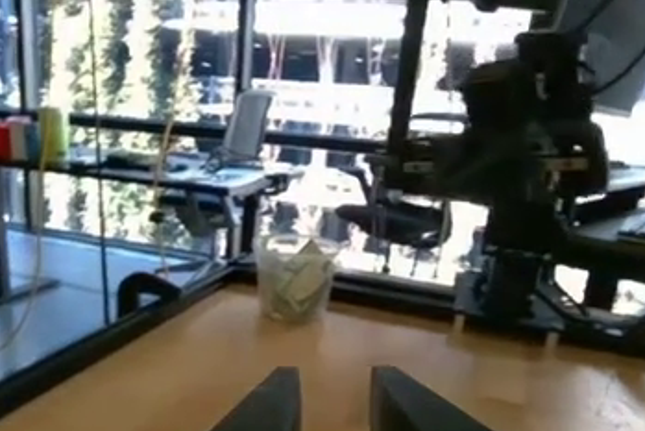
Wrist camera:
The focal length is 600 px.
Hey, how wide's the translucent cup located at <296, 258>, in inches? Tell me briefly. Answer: The translucent cup located at <296, 258> measures 3 in across.
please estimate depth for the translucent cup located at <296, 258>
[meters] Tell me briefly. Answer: From the lens, the translucent cup located at <296, 258> is about 0.69 m away.
